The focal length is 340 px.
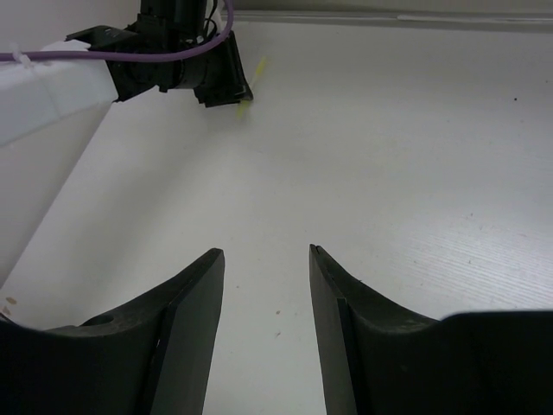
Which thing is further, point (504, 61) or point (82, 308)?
point (82, 308)

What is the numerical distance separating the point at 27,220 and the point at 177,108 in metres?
0.359

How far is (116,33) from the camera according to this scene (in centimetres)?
35.3

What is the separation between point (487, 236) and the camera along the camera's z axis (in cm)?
40.0

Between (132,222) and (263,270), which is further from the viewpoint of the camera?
(132,222)

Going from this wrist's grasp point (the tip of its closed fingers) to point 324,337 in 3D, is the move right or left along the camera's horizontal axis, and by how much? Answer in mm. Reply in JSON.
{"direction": "right", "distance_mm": 20}

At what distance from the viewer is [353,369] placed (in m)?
0.068

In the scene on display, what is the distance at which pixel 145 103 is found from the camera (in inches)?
27.30

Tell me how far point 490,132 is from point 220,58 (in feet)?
1.238

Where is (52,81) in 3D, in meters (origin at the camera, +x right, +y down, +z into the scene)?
(-0.203, -0.115, 0.303)

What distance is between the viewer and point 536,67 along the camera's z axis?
0.453 meters

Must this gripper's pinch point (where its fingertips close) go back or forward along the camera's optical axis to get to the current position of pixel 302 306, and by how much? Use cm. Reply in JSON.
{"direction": "forward", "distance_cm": 29.3}

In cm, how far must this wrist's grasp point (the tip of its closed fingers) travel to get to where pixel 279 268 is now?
32.8

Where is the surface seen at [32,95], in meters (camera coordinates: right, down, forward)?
(-0.215, -0.100, 0.295)

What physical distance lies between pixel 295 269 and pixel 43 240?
50.6cm

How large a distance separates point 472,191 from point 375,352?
43.7 cm

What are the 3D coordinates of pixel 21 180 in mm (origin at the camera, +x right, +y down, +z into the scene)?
(-476, -55, 625)

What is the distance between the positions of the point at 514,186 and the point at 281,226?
0.981 ft

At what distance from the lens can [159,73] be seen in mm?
373

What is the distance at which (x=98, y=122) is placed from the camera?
719 mm

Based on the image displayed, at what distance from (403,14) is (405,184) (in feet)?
1.032

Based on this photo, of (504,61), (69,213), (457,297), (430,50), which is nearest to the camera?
(457,297)

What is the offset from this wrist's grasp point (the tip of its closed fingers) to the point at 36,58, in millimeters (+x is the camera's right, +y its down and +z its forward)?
(-214, -157, 158)

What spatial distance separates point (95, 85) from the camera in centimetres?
33.1

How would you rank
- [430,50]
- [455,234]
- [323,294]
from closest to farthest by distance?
[323,294]
[455,234]
[430,50]

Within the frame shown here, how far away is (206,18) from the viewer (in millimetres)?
405
